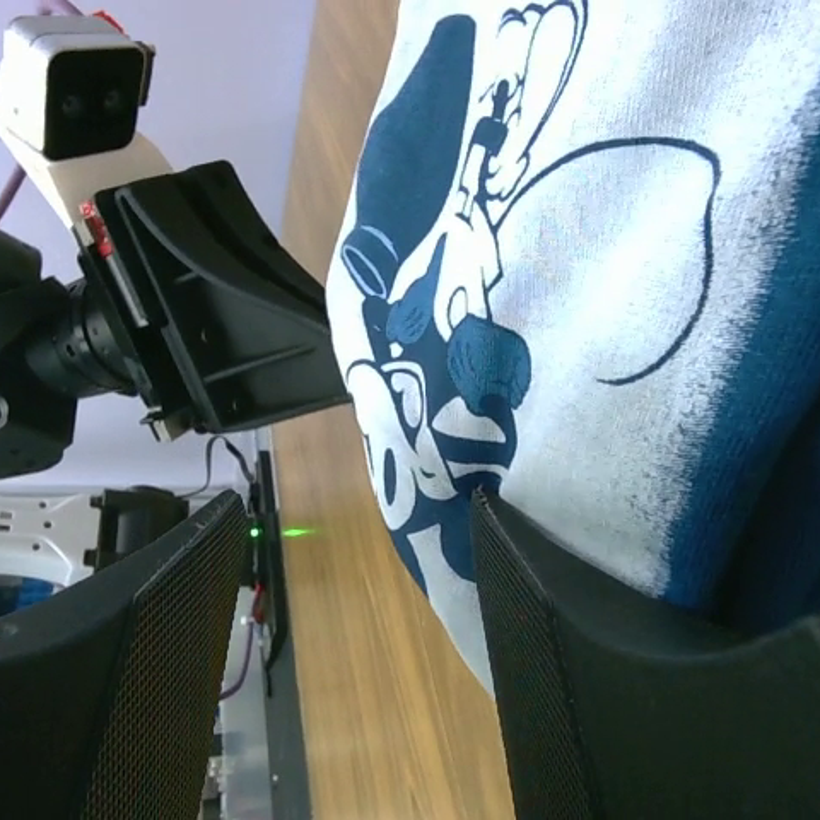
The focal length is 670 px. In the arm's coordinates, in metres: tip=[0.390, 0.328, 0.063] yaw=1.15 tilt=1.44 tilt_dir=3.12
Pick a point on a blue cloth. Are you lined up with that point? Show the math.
Blue cloth: pixel (626, 277)
Where the gripper would land, going straight down: (435, 505)
Gap right in the picture ≈ 0.067 m
Gap up in the picture ≈ 0.026 m
Picture right, in the arm's axes = (cos(yaw), sin(yaw)) = (cos(1.15), sin(1.15)) = (0.408, 0.913)
Picture up, in the arm's axes = (-sin(yaw), cos(yaw)) = (-0.913, 0.408)
Move = gap right × picture right + gap up × picture up = 0.067 × (0.408, 0.913) + 0.026 × (-0.913, 0.408) = (0.004, 0.072) m
New position = tip + move = (0.390, 0.328) + (0.004, 0.072) = (0.394, 0.400) m
Distance to move = √(0.004² + 0.072²) = 0.072 m
Lined up (within 0.02 m)? 0.072 ≥ 0.02, so no
